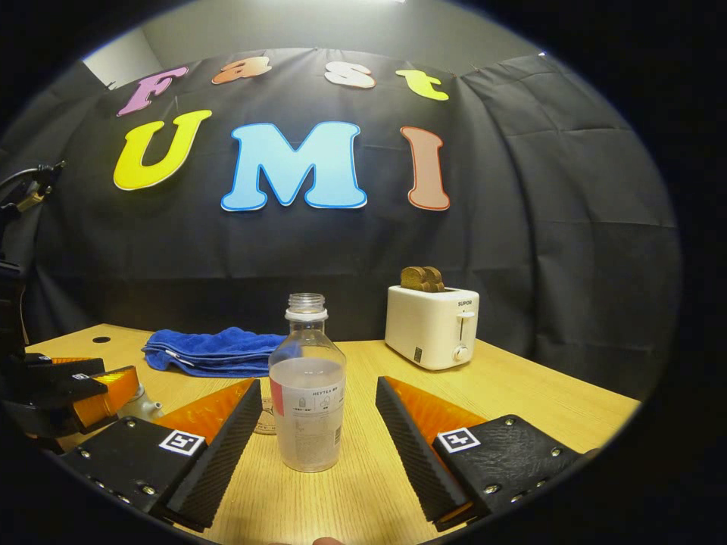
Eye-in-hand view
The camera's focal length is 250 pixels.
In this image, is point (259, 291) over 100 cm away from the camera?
no
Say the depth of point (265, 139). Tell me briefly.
From the lens, point (265, 139) is about 52 cm away.
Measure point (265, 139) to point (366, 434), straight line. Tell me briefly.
Point (265, 139) and point (366, 434) sit about 73 cm from each other.
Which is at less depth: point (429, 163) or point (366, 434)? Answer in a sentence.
In this photo, of point (429, 163) and point (366, 434), the one closer to the camera is point (366, 434).
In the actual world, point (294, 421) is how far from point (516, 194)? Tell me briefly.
Point (294, 421) and point (516, 194) are 94 cm apart.
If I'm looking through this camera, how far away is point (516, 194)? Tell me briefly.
Point (516, 194) has a depth from the camera of 70 cm.
